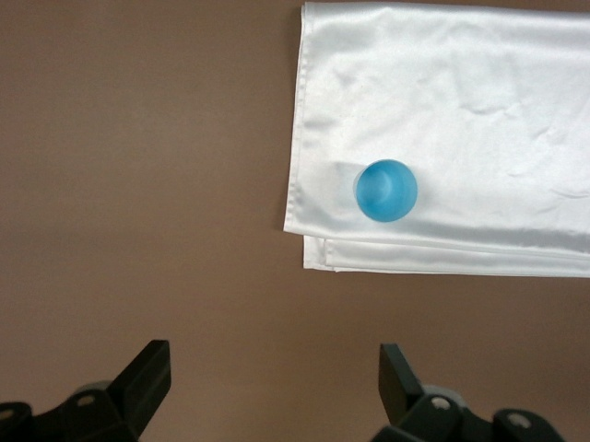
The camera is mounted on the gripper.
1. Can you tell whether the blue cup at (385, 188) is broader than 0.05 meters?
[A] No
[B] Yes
B
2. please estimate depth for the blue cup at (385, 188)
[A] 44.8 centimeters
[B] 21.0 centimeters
A
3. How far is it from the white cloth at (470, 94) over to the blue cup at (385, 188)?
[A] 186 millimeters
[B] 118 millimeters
A
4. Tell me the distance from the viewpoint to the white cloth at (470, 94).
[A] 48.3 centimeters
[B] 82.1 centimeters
A
